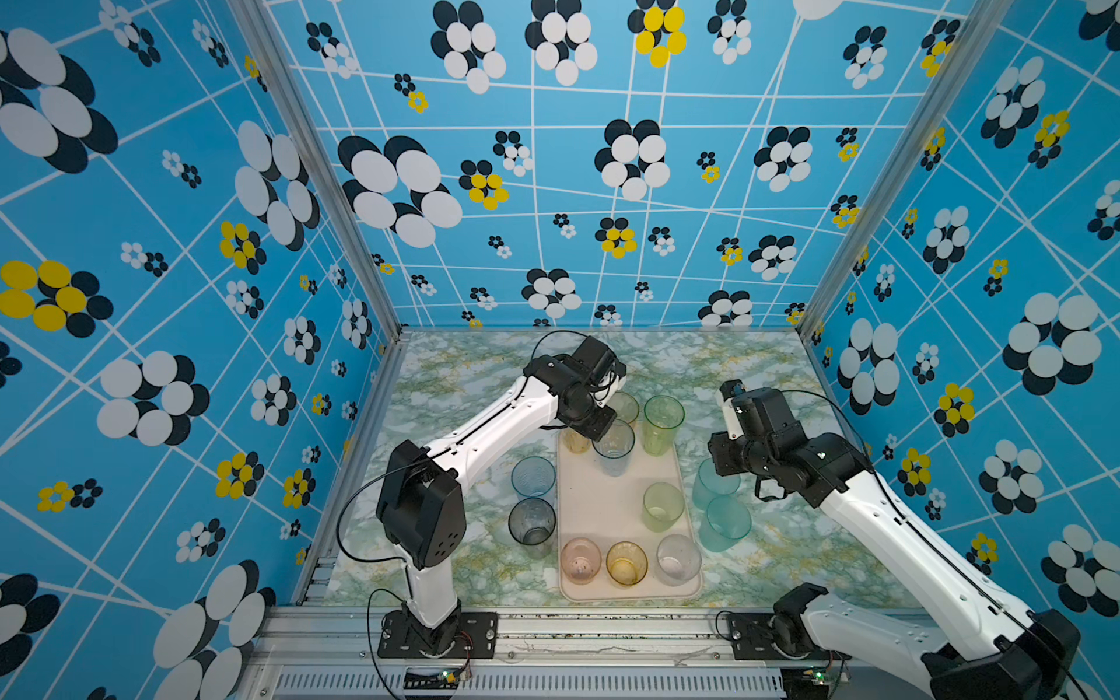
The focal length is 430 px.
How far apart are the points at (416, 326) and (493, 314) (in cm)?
23.4
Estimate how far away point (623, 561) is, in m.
0.83
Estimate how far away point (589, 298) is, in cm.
119.8
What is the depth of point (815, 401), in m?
1.07
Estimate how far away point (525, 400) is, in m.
0.56
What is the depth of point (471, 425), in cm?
52.1
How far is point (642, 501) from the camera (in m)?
0.81
